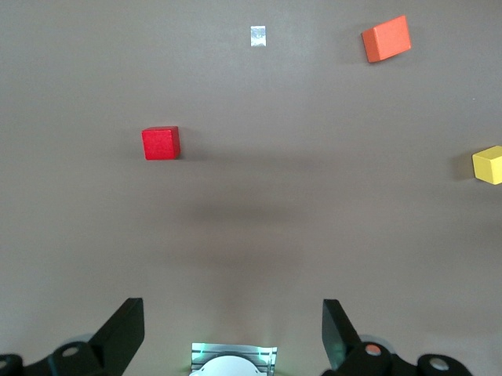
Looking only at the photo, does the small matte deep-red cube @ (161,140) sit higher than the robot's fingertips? Yes.
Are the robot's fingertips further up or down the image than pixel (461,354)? The robot's fingertips are further up in the image.
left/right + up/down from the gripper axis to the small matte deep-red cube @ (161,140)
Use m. You'd move 0.140 m left and 0.116 m up.
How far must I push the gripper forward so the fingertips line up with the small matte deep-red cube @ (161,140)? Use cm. 34.0 cm ahead.
